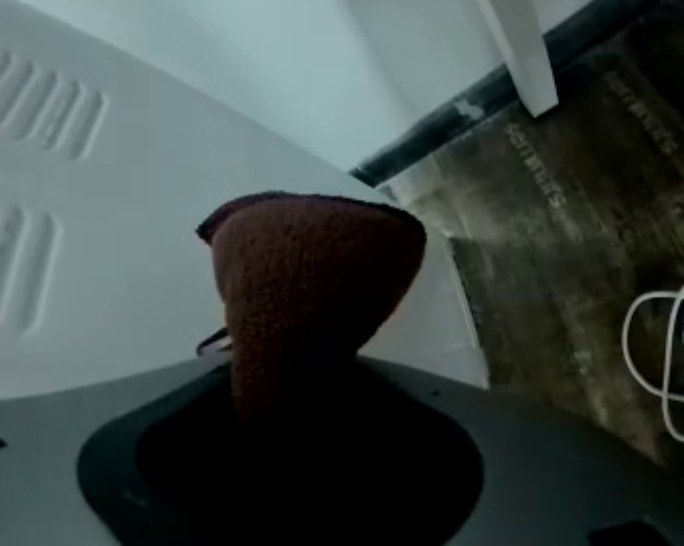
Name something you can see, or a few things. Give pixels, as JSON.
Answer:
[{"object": "dark red cloth", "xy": [308, 267]}]

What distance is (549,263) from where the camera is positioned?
442 mm

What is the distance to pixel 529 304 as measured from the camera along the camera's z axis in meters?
0.458

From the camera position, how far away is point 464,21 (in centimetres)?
32.1

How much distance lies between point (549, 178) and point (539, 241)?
0.101 meters

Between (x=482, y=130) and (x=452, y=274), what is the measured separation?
0.877 ft

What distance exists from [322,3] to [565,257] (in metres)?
0.492

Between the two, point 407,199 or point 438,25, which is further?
point 407,199

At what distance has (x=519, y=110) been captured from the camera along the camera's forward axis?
0.466 m

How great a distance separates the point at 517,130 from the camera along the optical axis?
471 millimetres

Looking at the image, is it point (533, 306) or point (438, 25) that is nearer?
point (438, 25)

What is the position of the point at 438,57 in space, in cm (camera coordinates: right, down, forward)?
(15.4, -30.4, 37.4)

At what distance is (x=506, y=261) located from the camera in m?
0.484

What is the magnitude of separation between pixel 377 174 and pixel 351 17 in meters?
0.338

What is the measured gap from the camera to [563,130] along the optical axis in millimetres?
426

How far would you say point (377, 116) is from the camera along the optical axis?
46.9 centimetres

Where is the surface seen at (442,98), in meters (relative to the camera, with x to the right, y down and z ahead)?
(0.176, -0.278, 0.447)

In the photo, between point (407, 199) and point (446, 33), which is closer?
point (446, 33)
